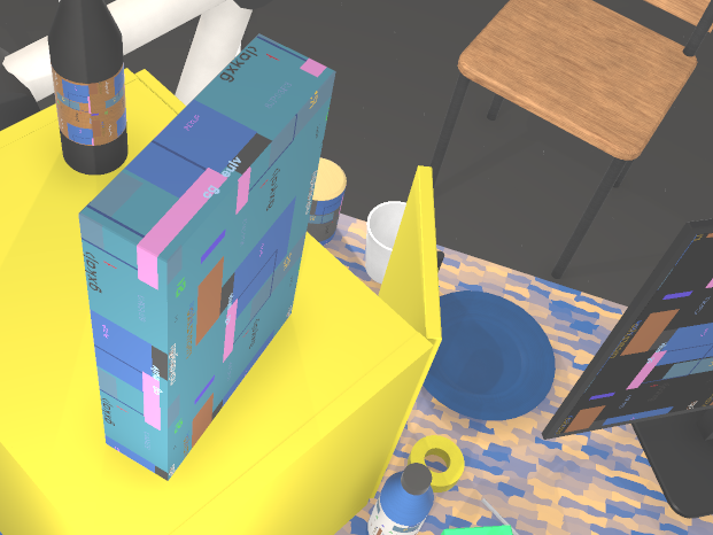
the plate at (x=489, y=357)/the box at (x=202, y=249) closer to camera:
The box
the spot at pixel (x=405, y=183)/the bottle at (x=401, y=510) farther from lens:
The spot at pixel (x=405, y=183)
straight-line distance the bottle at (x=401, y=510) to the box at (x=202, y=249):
54 cm
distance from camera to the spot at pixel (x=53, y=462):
72 cm
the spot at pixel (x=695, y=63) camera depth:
222 cm
